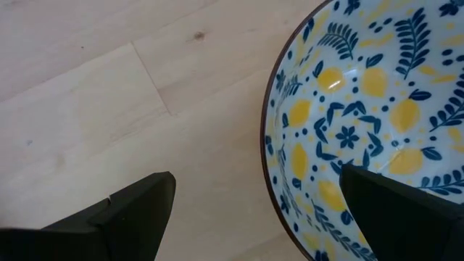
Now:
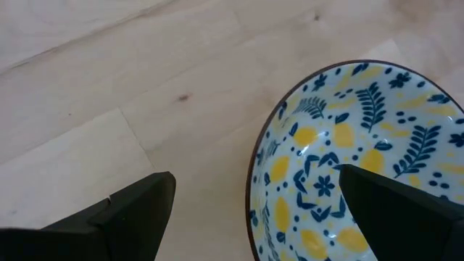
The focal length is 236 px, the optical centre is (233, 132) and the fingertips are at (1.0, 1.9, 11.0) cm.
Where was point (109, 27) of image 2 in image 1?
out of view
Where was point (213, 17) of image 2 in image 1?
out of view
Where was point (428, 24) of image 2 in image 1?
out of view
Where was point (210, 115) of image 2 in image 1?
[227, 56]
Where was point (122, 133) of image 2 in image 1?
[136, 70]
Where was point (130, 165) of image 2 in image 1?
[142, 104]
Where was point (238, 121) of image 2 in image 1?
[257, 64]
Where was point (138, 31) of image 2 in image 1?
out of view
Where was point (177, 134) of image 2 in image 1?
[191, 75]
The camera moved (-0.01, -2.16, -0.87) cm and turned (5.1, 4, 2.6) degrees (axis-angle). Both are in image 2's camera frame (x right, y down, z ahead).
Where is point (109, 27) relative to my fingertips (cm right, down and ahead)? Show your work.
Same point in image 1: out of view, so can't triangulate
Estimated depth ≈ 14.9 cm
Right of the camera = (x - centre x) · depth / focal length = (109 - 233) · 14.9 / 236 = -7.8 cm
Down from the camera = (y - centre y) · depth / focal length = (27 - 132) · 14.9 / 236 = -6.6 cm
Offset = (right, down, depth) - fingertips = (-7.8, -6.6, 14.9) - (1.0, 1.9, 11.0) = (-8.8, -8.5, 3.9) cm
Would the fingertips close on that exact spot? no
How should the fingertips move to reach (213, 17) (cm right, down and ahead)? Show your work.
Same point in image 1: out of view, so can't triangulate
Estimated depth ≈ 16.4 cm
Right of the camera = (x - centre x) · depth / focal length = (213 - 233) · 16.4 / 236 = -1.4 cm
Down from the camera = (y - centre y) · depth / focal length = (17 - 132) · 16.4 / 236 = -8.0 cm
Offset = (right, down, depth) - fingertips = (-1.4, -8.0, 16.4) - (1.0, 1.9, 11.0) = (-2.4, -9.9, 5.4) cm
Would the fingertips close on that exact spot? no
